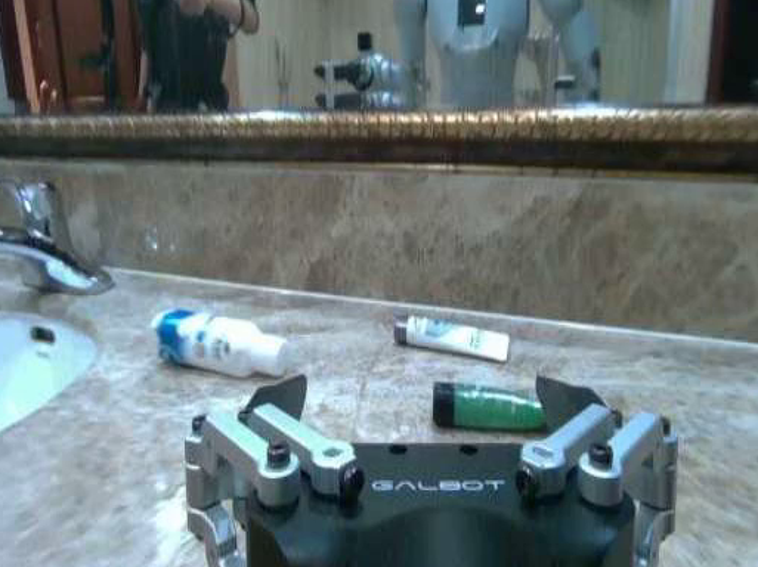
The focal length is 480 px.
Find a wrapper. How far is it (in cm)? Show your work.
Pixel: (452, 337)
Opposite edges: (394, 327), (509, 348)
Size in the image = sqrt((509 - 394)^2 + (348 - 327)^2) = 117 px
Real size: about 11.6 cm
Depth = focal length * real size / size in the image = 480 * 11.6 / 117 = 47.6 cm
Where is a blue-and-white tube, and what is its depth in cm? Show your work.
Pixel: (220, 343)
Opposite edges: (155, 331), (288, 357)
Size in the image = sqrt((288 - 155)^2 + (357 - 331)^2) = 136 px
Real size: about 13.7 cm
Depth = focal length * real size / size in the image = 480 * 13.7 / 136 = 48.4 cm
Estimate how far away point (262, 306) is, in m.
0.603
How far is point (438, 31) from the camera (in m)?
1.264
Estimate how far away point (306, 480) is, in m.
0.129
